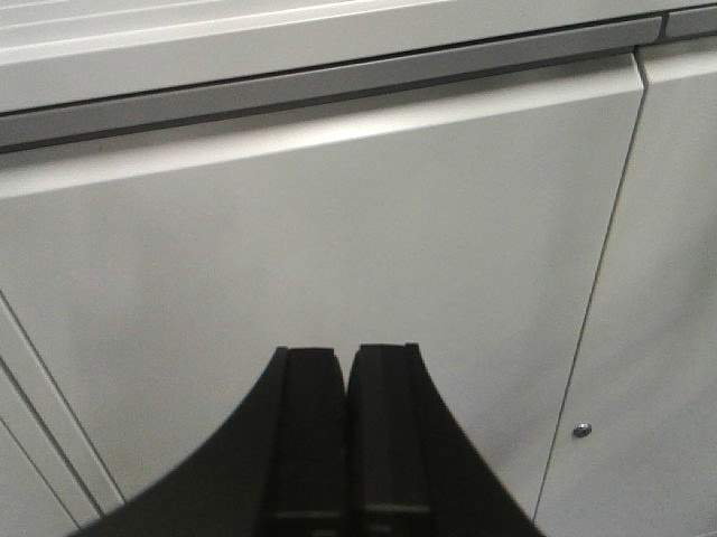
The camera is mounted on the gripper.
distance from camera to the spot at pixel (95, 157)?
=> around 307 millimetres
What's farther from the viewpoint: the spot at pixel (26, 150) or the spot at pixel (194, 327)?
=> the spot at pixel (194, 327)
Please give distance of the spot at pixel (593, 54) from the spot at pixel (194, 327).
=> around 312 millimetres
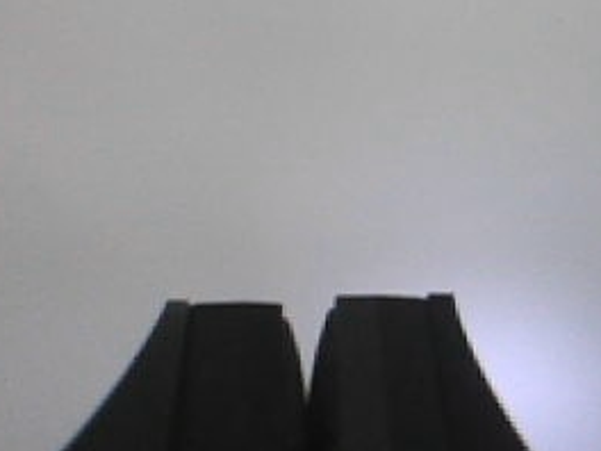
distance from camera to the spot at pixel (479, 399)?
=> around 95 millimetres
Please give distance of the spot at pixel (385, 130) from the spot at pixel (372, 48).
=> around 36 millimetres
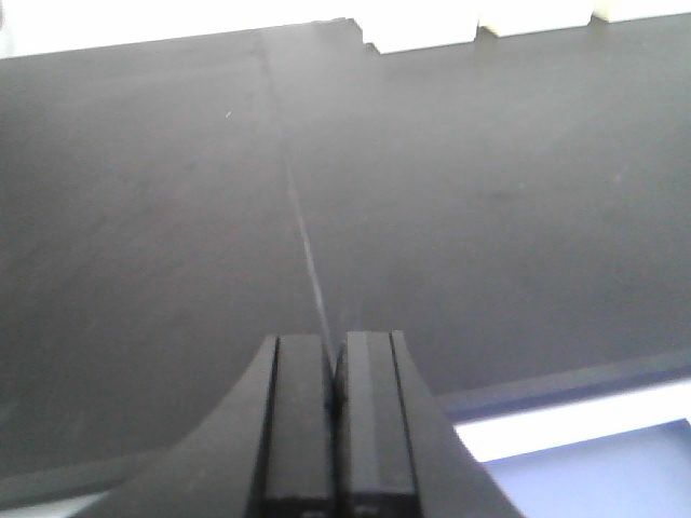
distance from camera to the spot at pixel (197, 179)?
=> around 468 millimetres
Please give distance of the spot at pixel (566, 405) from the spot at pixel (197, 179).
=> around 336 millimetres
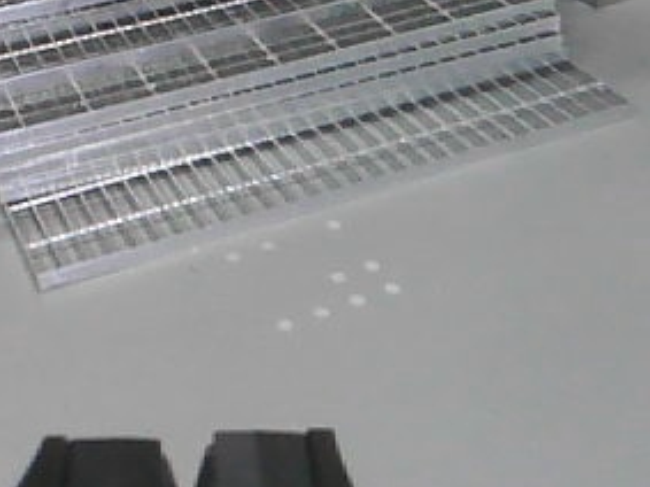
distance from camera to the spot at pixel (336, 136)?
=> around 1769 millimetres
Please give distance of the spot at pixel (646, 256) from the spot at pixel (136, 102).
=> around 726 millimetres
